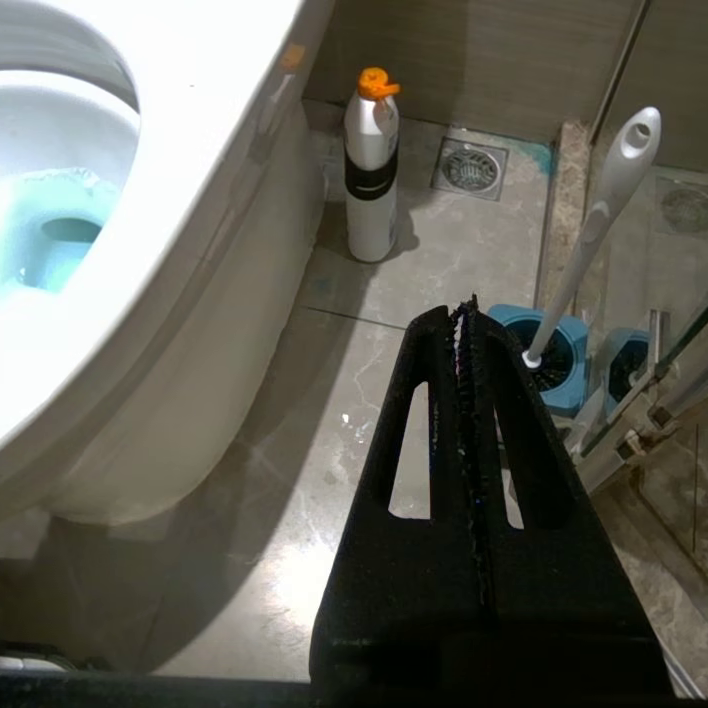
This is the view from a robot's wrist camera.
Query: If the photo were flipped vertically, which side would the floor drain be on, right or left?
Result: right
Query: If the two vertical halves of the frame changed places, would the floor drain be found to the right of the centre line?
Result: no
Query: If the holder at pixel <547, 354> were pushed directly toward the centre of the photo, which way would it move in the image, left or right?
Result: left
